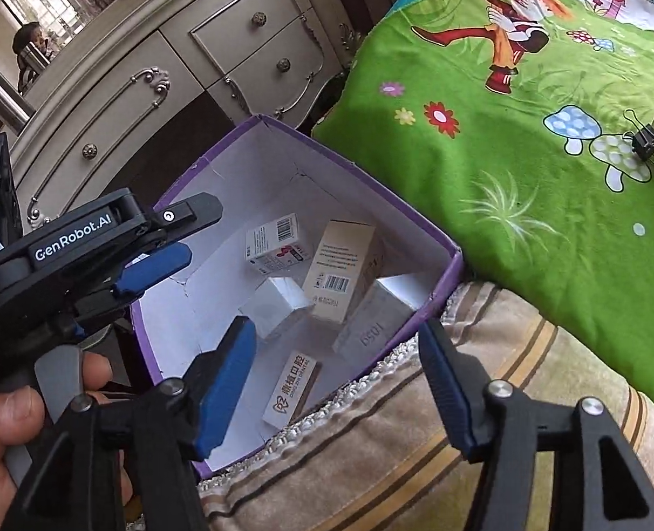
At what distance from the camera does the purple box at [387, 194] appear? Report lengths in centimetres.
23.6 centimetres.
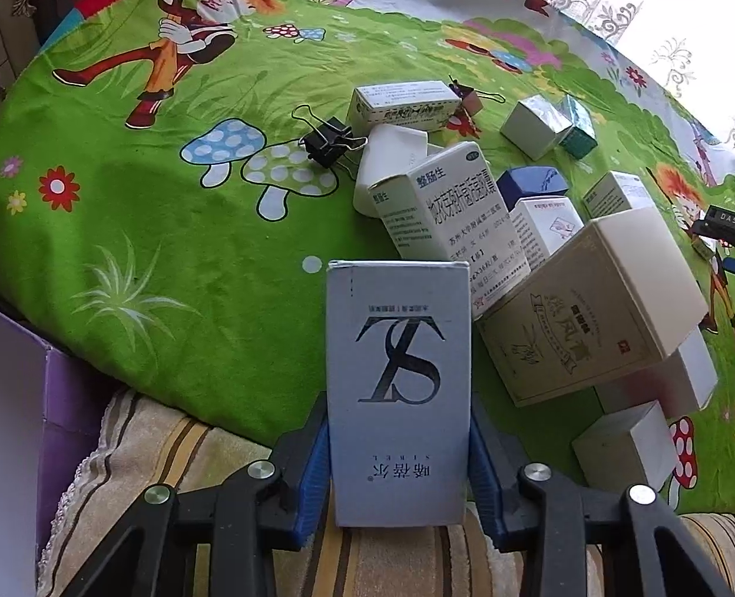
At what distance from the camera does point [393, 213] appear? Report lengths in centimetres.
14.7 centimetres.
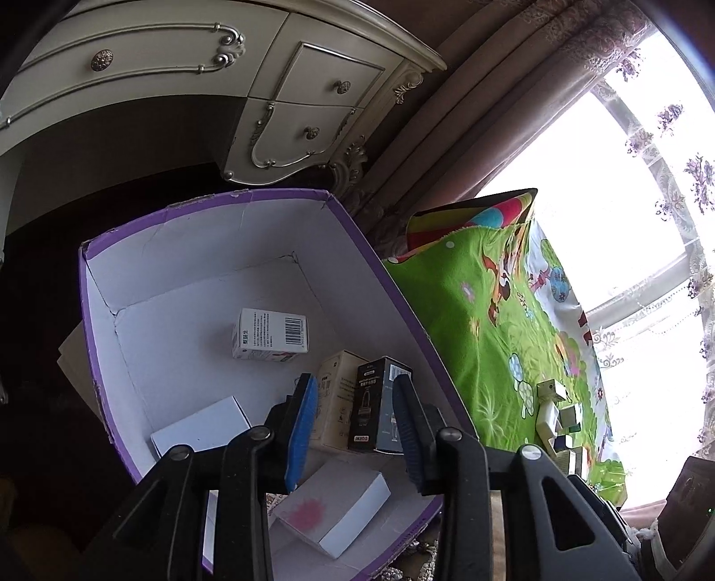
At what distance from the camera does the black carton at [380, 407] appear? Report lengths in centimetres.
22.0 centimetres.
